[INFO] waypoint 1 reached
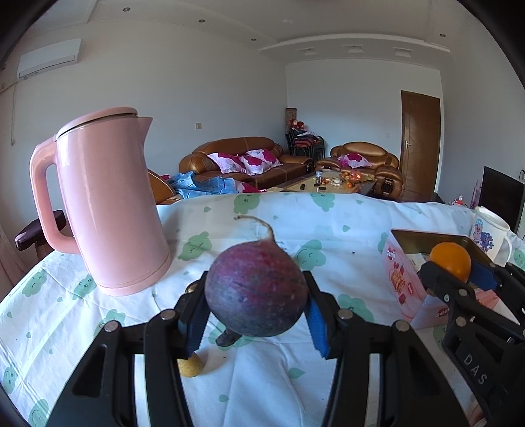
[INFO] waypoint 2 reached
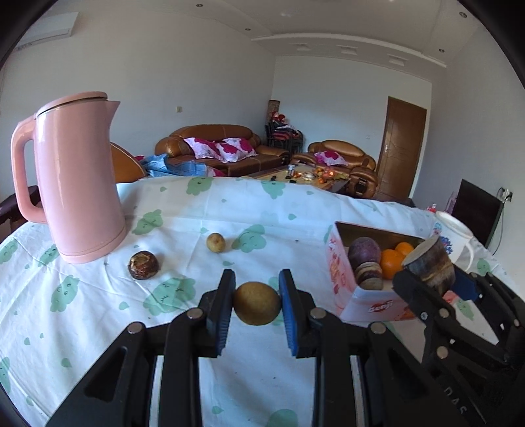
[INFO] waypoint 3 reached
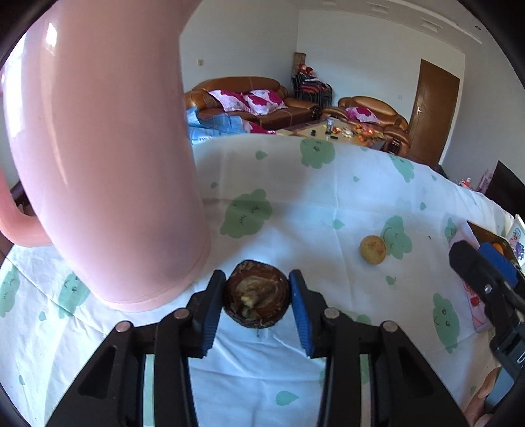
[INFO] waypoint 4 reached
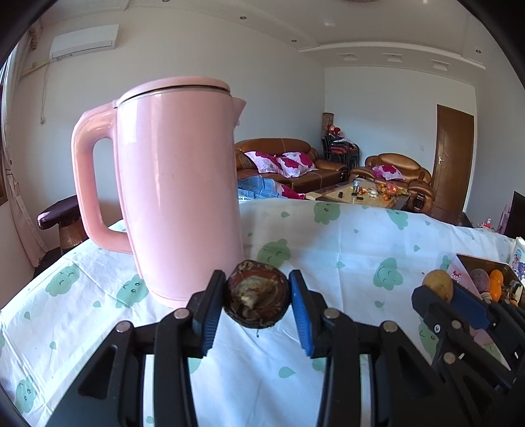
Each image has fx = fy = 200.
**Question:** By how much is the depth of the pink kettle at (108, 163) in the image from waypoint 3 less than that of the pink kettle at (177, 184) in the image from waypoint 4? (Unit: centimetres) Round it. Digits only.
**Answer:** 8

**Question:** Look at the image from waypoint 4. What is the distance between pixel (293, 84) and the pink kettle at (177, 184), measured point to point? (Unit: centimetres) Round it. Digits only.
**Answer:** 402

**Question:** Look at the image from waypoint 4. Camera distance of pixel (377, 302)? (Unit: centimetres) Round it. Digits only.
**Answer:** 20

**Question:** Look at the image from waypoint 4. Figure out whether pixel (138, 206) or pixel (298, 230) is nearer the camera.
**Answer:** pixel (138, 206)

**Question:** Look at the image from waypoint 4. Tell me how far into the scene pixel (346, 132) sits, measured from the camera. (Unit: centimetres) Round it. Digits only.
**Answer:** 381

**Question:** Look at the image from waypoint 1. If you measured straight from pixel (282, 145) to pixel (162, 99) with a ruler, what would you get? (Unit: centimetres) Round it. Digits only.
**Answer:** 280

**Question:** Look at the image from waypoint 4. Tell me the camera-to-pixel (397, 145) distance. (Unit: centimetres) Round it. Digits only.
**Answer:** 310

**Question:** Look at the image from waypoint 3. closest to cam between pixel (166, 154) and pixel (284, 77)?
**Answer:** pixel (166, 154)

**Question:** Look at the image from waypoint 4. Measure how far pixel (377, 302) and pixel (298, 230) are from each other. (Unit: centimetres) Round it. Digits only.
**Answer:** 16

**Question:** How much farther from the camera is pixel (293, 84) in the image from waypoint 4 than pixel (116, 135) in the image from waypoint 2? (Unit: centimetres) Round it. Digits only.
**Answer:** 133

